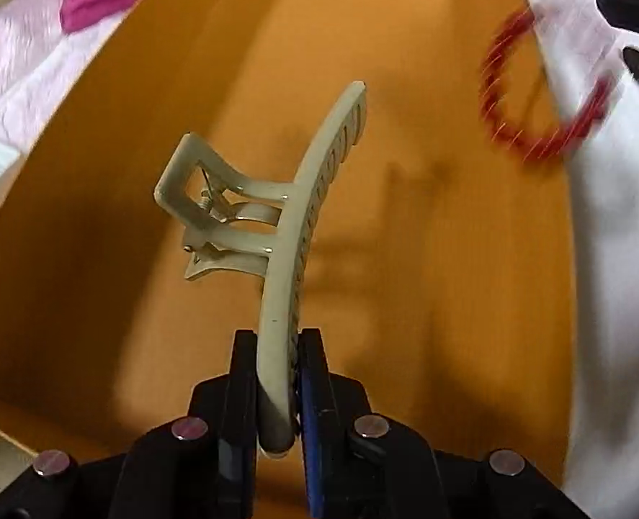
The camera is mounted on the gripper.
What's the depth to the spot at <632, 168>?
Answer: Around 21.4 cm
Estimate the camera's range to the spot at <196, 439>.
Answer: Around 7.7 cm
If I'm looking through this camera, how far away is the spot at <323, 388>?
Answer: Around 9.4 cm
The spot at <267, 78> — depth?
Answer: Around 22.3 cm
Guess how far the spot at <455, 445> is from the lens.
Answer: Around 15.1 cm
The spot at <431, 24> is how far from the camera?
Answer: Around 25.4 cm
